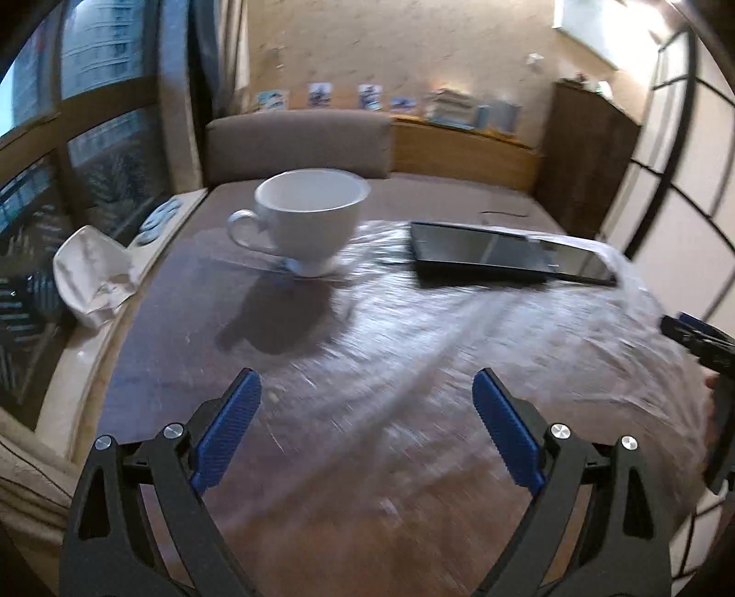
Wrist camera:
Give the depth of the grey sofa at (299,138) relative to the camera. Round it.
Answer: 1.13 metres.
Which one is deeper in the image, the wooden shelf at (464,147) or the white cup at (308,216)?
Answer: The wooden shelf.
Tell me the distance between the camera and the dark wooden table at (184,294). Round it.
Answer: 0.20 metres.
